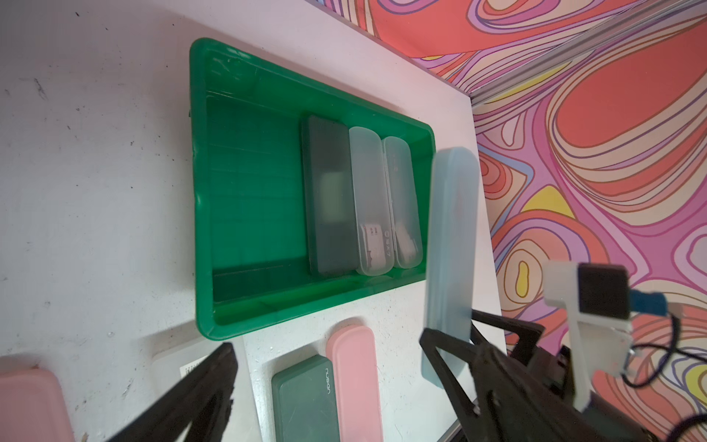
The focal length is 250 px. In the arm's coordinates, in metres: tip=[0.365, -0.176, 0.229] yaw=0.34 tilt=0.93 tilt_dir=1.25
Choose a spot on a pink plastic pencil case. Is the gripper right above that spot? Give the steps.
Pink plastic pencil case: pixel (352, 343)
Where the gripper would land: (231, 309)
Gap right in the picture ~ 0.161 m
Gap up in the picture ~ -0.054 m
Picture right, in the arm's axes = (cos(yaw), sin(yaw)) = (cos(0.34), sin(0.34)) = (0.943, 0.333)
Picture up, in the arm's axes = (-sin(yaw), cos(yaw)) = (-0.333, 0.943)
Move = gap right * picture right + gap up * picture up = 0.161 * (0.943, 0.333) + (-0.054) * (-0.333, 0.943) = (0.170, 0.003) m
Target = tip + move = (0.365, -0.176) + (0.170, 0.003) = (0.535, -0.173) m
Distance to move = sqrt(0.170**2 + 0.003**2) = 0.170 m
Lined up (within 0.02 m)? 0.170 >= 0.02, so no
